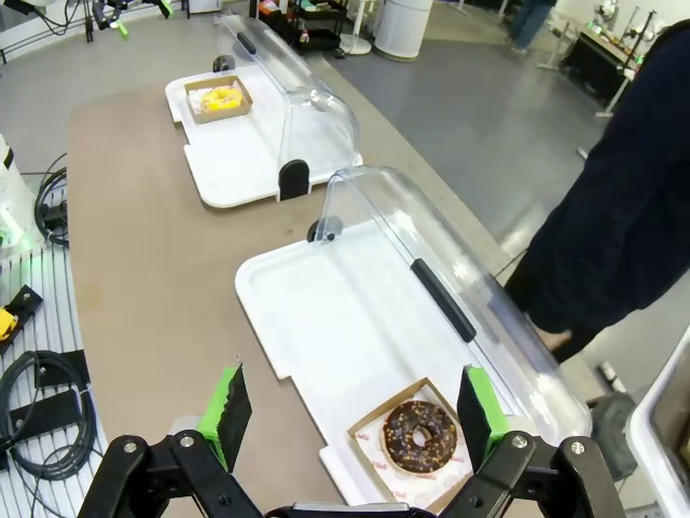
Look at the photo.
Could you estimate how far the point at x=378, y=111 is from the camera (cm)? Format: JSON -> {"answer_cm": 247}
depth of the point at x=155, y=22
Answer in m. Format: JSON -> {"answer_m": 2.86}
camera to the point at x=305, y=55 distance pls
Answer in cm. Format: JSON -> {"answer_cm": 279}
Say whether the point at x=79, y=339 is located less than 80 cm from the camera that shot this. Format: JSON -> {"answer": true}
